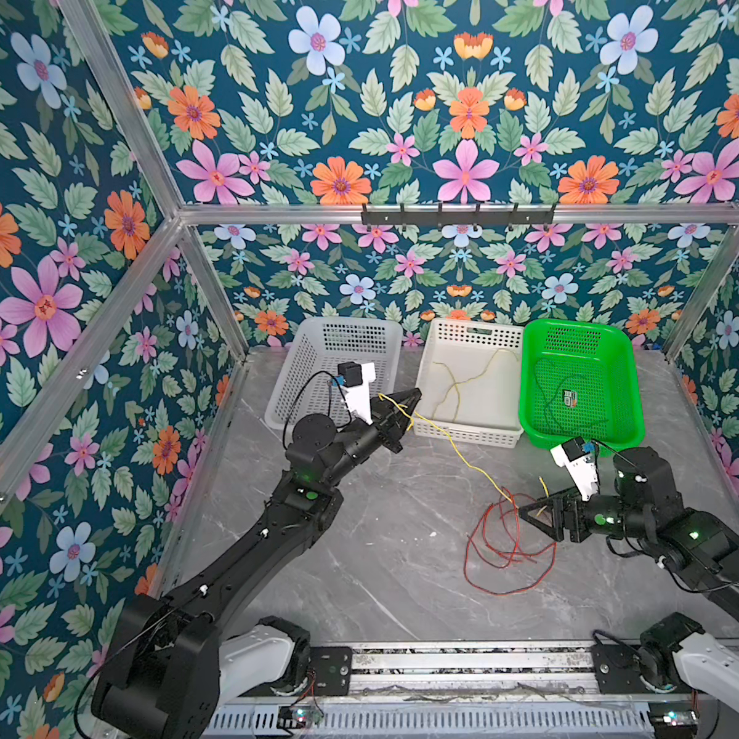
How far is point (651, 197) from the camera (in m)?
0.935
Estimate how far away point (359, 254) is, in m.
1.042
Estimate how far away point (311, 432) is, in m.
0.586
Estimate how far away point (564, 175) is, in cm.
89.7
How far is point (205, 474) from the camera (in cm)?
102.5
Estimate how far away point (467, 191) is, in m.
0.926
